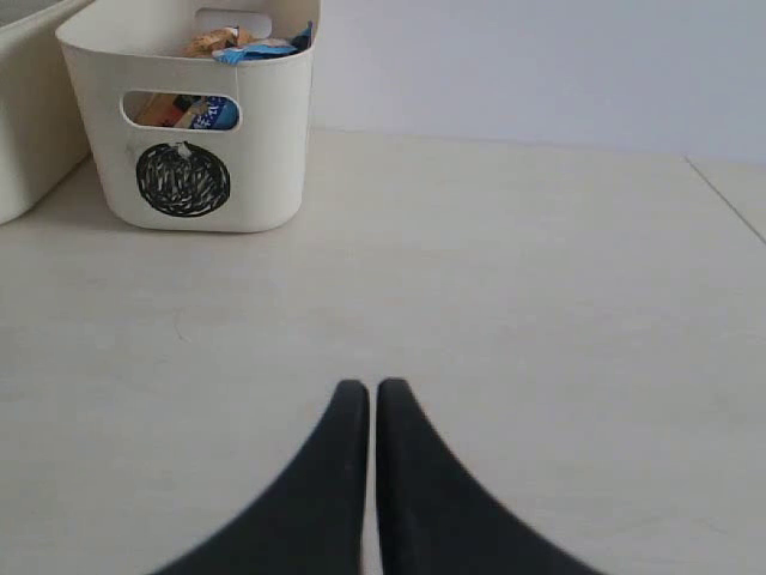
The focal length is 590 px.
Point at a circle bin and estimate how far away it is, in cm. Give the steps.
Pixel: (245, 152)
Edges: (83, 116), (308, 116)
Span in pixels = 308 - 83 = 225 px
Real span ≈ 15.7 cm
Distance from the camera = focal length · real span / span in pixels = 590 · 15.7 / 225 = 41.2 cm
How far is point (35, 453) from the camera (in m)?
0.304
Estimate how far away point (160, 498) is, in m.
0.289
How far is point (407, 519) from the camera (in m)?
0.070
